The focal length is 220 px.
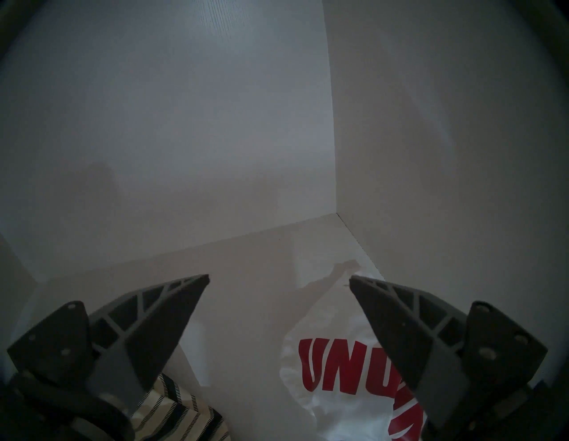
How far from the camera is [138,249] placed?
0.52m

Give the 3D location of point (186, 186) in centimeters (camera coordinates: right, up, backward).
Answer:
(-20.1, 6.6, -44.9)

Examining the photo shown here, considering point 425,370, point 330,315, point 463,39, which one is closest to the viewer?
point 425,370

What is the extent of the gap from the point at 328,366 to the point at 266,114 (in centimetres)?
40.6

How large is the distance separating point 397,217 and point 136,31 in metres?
0.51

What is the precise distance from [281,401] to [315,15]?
584mm

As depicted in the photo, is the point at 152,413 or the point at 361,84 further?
the point at 361,84

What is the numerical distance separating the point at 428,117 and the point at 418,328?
0.725 feet

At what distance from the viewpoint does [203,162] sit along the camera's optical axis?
1.401ft

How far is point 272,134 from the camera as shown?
1.379 feet

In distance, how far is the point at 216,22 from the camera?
11.76 inches

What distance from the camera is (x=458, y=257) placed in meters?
0.20

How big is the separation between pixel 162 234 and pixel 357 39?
544mm

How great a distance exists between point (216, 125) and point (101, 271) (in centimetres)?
49.6

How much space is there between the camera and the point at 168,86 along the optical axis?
34.1cm

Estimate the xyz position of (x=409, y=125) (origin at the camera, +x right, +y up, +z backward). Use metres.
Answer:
(0.147, 0.105, -0.230)

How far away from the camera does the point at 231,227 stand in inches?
20.68

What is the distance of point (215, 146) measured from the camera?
415mm

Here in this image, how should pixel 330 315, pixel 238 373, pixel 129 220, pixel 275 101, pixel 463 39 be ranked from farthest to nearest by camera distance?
pixel 129 220 → pixel 275 101 → pixel 330 315 → pixel 238 373 → pixel 463 39

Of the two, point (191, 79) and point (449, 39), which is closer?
point (449, 39)

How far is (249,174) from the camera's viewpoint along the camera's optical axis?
0.46 metres

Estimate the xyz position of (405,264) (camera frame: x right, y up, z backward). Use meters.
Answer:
(0.185, -0.070, -0.307)

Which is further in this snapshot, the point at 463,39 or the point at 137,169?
the point at 137,169
